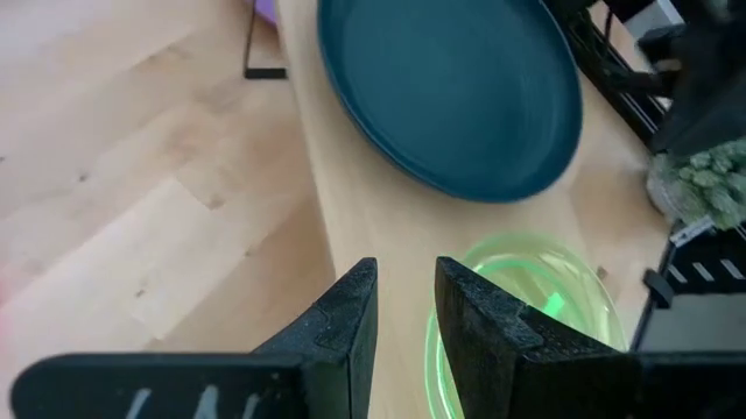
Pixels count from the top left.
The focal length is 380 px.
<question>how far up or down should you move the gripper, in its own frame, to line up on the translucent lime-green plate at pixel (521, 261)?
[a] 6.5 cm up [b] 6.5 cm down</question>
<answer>b</answer>
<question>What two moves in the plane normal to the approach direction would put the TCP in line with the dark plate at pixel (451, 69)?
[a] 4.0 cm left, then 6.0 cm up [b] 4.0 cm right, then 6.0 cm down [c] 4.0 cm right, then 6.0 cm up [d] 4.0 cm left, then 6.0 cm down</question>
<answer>c</answer>
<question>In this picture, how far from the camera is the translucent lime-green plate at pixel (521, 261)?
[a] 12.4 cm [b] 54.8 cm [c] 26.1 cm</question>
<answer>c</answer>
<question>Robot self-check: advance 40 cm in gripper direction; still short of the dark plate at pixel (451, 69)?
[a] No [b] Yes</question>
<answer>a</answer>
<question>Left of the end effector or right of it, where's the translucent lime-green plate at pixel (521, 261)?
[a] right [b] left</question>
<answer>a</answer>
